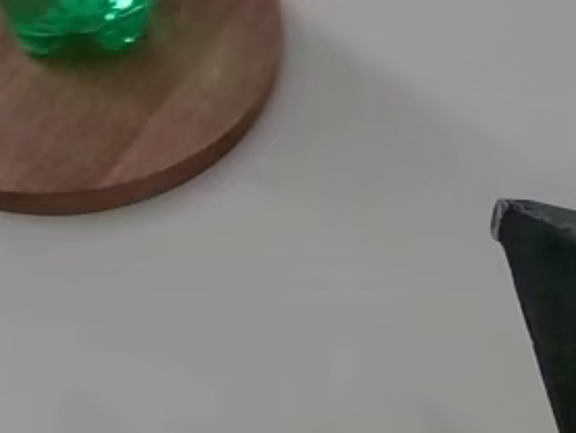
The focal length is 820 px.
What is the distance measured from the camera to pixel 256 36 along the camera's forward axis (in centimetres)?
26.8

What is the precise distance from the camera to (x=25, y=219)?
0.765ft

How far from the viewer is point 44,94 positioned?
9.69 inches

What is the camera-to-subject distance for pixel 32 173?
23.1cm

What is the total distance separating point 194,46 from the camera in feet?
0.86

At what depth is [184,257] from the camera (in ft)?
0.76
